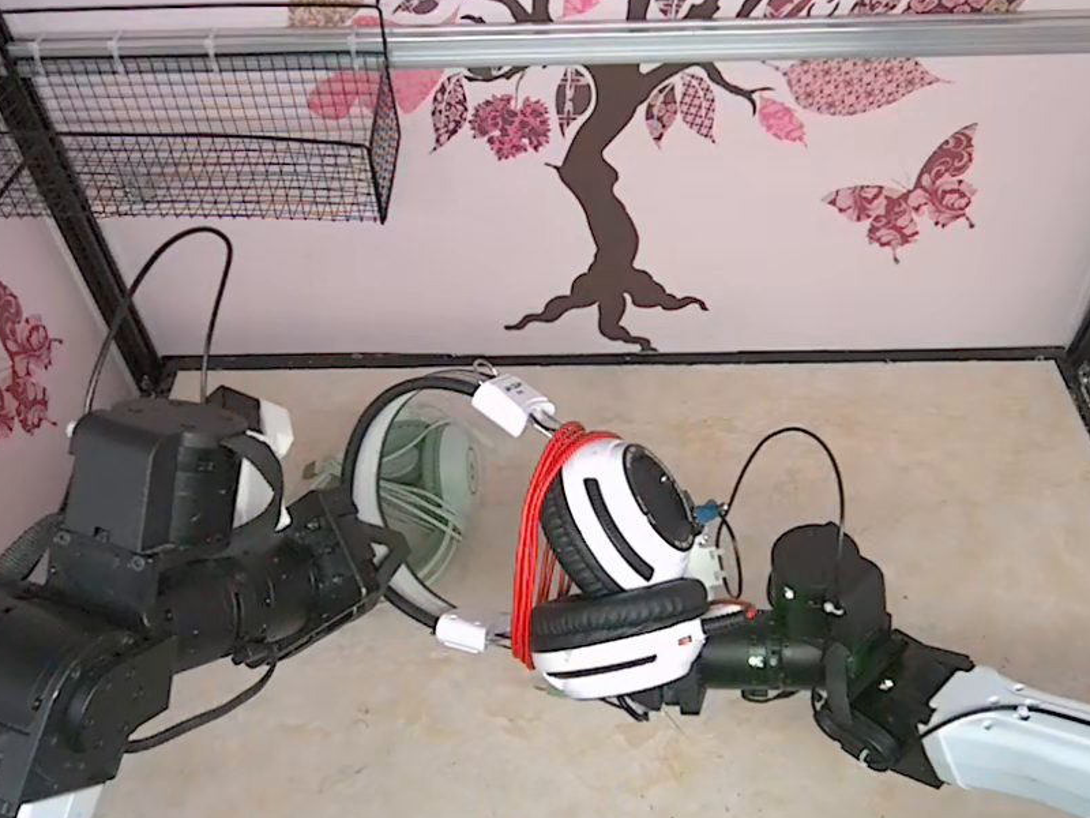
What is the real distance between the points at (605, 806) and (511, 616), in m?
0.423
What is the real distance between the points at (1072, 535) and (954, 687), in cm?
55.6
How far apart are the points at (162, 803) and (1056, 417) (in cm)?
105.6
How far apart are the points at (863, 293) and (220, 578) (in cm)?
94.6
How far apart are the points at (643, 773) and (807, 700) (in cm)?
17.4
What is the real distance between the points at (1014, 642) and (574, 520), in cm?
66.9
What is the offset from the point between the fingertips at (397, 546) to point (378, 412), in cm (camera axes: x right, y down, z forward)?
-0.3, -8.2, -4.5
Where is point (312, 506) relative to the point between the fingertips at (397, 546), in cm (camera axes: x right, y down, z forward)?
-2.6, -3.0, -10.2
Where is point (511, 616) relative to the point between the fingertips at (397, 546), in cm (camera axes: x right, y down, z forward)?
7.7, 3.0, -8.4
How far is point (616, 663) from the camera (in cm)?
50.1
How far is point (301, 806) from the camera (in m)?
0.890
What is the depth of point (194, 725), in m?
0.496
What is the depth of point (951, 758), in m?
0.596
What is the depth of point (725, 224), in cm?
114.9
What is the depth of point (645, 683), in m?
0.514
